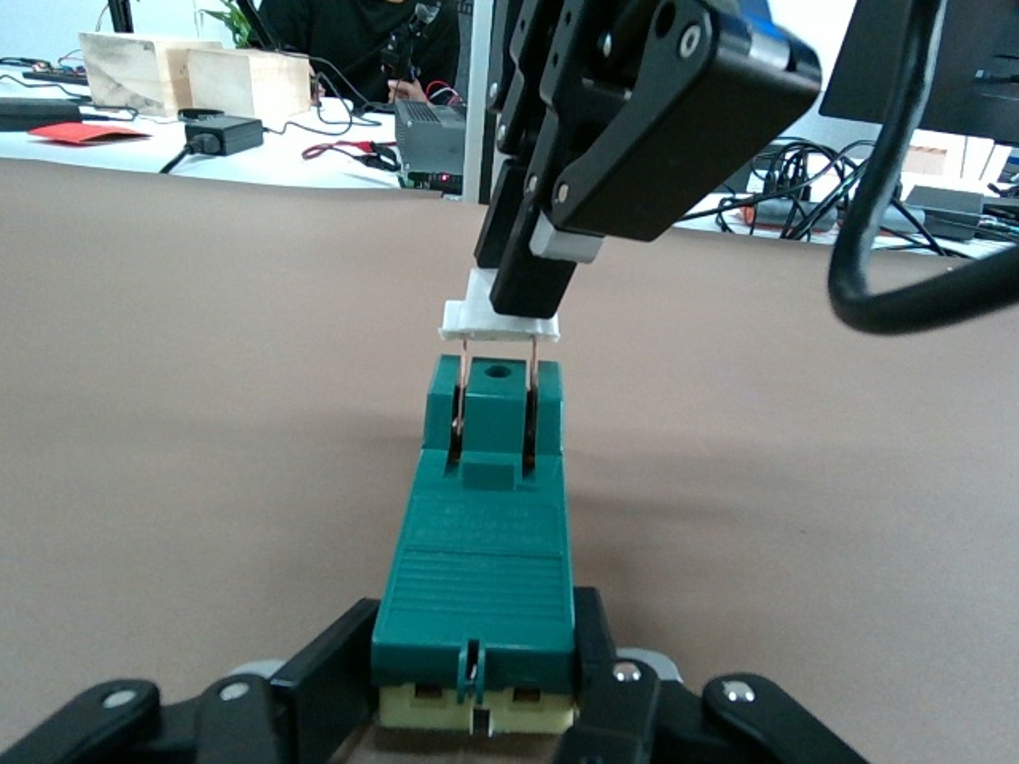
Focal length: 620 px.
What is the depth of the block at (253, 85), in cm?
92.5
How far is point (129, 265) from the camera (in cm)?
36.2
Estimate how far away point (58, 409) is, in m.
0.229
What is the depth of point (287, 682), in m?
0.112
